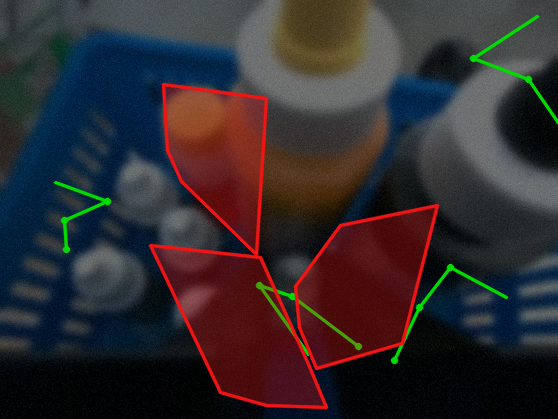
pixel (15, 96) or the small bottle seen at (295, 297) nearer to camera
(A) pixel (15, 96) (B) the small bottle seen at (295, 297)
(B)

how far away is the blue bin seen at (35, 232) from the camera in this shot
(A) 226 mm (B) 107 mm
(B)

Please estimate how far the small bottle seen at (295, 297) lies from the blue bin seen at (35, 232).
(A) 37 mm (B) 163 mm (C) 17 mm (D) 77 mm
(D)

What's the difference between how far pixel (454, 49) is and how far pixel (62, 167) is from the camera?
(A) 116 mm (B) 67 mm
(B)

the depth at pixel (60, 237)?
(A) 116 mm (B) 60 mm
(A)

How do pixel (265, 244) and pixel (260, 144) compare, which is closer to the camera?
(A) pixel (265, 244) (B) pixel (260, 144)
(B)

